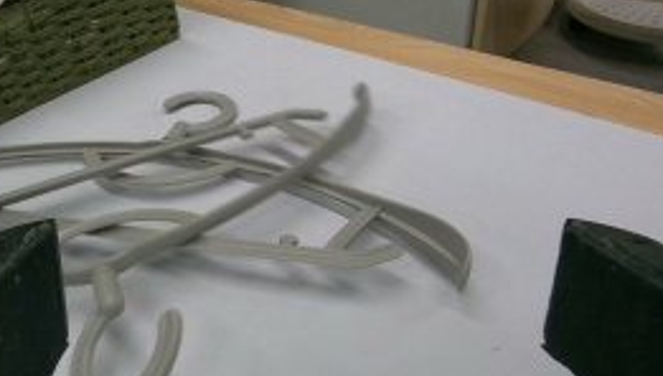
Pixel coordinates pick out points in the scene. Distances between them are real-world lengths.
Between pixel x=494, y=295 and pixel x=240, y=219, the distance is 5.9 inches.
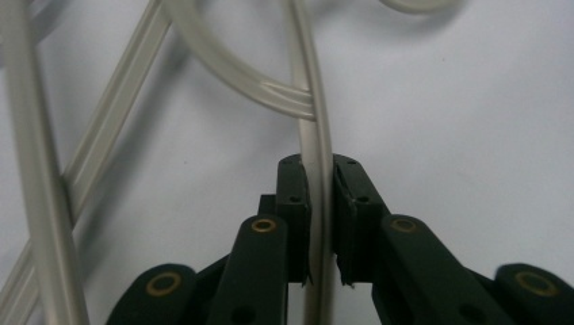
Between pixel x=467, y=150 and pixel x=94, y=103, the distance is 6.2 inches.
